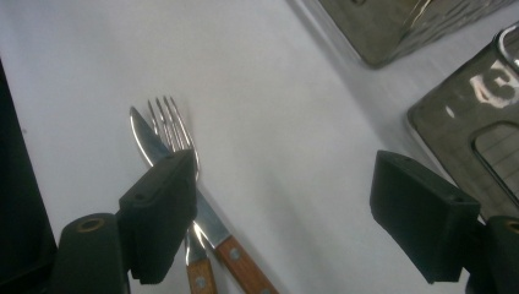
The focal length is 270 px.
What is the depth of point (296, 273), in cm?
15.9
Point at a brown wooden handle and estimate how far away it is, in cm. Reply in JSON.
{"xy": [249, 276], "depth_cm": 14.6}
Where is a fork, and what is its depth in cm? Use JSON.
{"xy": [170, 130], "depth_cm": 18.5}
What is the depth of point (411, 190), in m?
0.074
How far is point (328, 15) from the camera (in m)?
0.215
